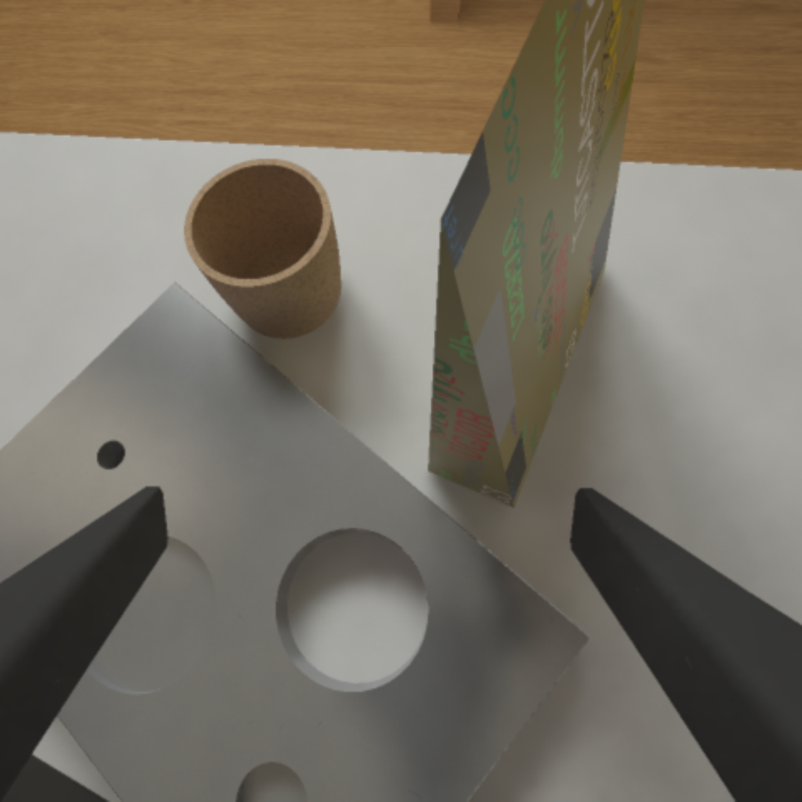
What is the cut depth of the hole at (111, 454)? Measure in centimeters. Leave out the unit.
1.4
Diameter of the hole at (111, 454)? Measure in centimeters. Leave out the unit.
1.2
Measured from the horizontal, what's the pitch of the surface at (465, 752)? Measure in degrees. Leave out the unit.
0
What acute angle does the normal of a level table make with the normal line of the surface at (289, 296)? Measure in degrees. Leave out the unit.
88
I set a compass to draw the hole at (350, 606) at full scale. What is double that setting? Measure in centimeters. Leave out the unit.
5.2
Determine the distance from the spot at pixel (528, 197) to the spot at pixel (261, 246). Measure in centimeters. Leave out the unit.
17.2
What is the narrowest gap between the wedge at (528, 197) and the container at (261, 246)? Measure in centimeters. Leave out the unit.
6.1
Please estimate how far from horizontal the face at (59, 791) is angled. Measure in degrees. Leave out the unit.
0
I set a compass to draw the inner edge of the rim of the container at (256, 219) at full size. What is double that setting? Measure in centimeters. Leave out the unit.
4.9
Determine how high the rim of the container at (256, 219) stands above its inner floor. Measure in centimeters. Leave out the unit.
4.9
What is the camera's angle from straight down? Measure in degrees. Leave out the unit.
18
